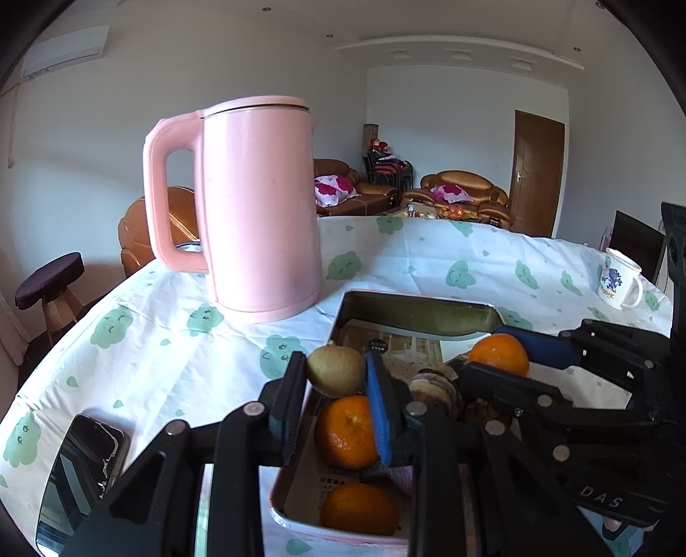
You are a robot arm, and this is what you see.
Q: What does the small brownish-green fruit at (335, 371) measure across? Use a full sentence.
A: To grasp the small brownish-green fruit at (335, 371), the gripper must open about 0.024 meters.
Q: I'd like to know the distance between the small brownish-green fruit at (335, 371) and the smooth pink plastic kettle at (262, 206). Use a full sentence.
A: The segment joining the small brownish-green fruit at (335, 371) and the smooth pink plastic kettle at (262, 206) has a length of 0.177 meters.
